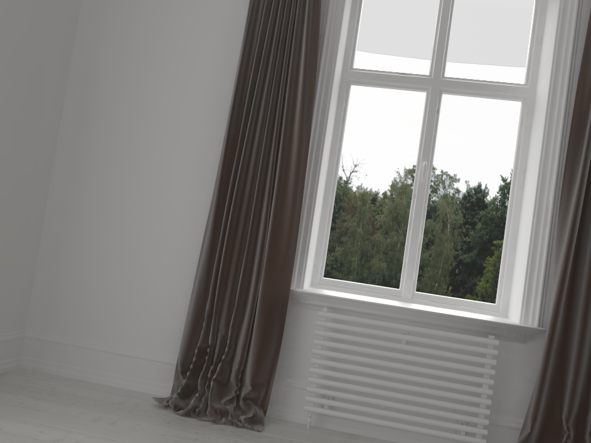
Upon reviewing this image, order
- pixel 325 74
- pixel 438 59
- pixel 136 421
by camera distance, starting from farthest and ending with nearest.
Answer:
pixel 438 59
pixel 325 74
pixel 136 421

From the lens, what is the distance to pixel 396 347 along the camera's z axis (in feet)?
8.97

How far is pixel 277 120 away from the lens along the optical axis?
2.88 meters

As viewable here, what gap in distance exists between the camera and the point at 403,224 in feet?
10.6

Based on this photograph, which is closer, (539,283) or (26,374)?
(539,283)

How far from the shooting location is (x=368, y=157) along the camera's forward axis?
3.29 m

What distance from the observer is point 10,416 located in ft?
7.88

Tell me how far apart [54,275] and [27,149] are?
0.72m

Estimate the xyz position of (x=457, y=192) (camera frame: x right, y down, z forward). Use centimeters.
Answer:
(93, -16, 319)

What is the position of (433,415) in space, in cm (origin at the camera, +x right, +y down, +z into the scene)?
(69, 97, 278)

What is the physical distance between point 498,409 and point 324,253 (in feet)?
4.06

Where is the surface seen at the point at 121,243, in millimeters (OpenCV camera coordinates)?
(-973, 121, 3127)

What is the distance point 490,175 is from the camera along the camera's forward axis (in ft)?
10.4

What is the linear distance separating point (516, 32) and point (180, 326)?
254cm

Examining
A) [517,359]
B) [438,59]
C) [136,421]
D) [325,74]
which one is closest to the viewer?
[136,421]

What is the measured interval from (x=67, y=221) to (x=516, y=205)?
8.33 ft

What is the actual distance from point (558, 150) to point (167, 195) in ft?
6.79

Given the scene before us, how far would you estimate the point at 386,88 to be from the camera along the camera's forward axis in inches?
130

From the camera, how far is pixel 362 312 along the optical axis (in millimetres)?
2850

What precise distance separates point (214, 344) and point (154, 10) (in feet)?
6.27

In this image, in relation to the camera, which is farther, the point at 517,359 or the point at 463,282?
the point at 463,282

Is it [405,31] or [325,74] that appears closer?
[325,74]

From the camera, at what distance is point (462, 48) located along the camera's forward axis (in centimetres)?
325
